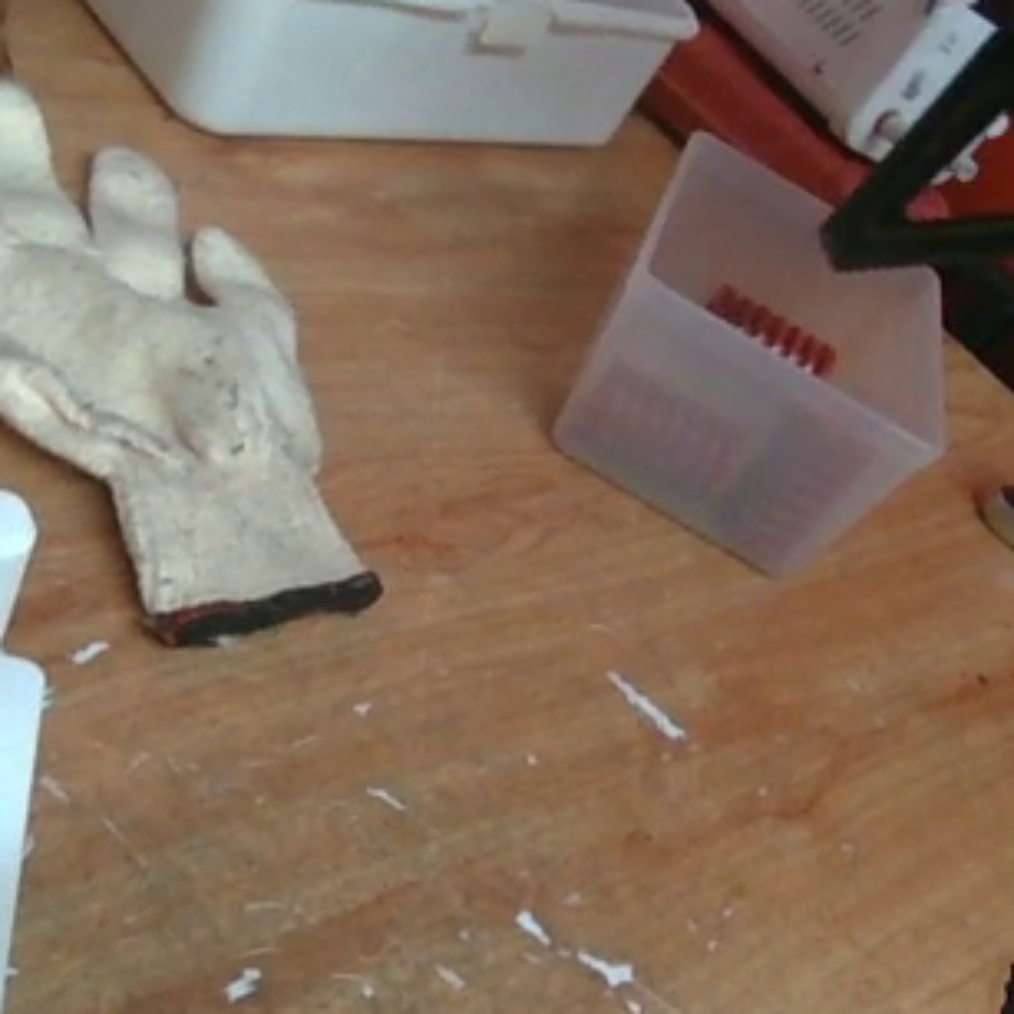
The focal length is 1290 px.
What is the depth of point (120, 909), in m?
0.256
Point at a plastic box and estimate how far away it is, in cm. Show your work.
Position in the image: (688, 407)
Edges: (626, 287), (928, 465)
Span in pixels = sqrt((928 - 626)**2 + (465 - 287)**2) = 351 px
Actual span ~ 10.4 cm
Distance from the camera = focal length * actual span / span in pixels = 1290 * 10.4 / 351 = 38.2 cm
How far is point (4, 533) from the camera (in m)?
0.211
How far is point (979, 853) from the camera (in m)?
0.378
